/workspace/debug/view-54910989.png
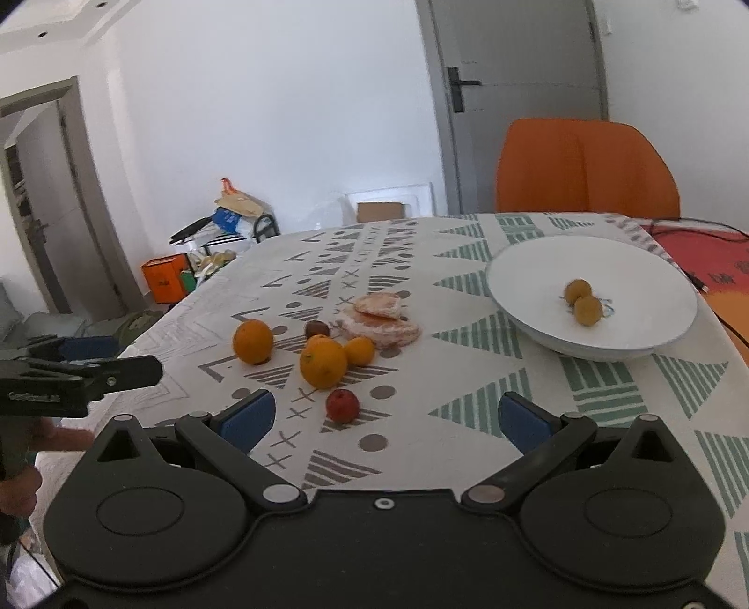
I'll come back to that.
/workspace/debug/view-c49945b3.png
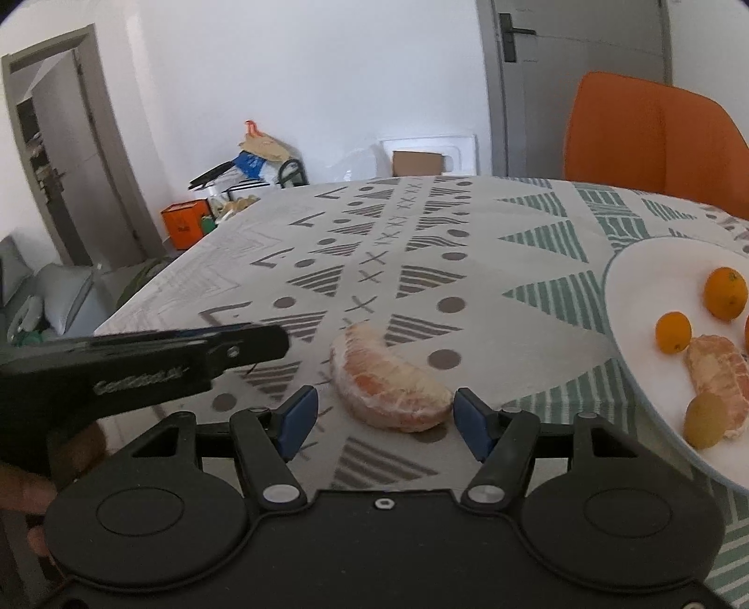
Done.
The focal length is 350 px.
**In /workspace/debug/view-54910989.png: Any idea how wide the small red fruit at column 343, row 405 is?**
2.4 cm

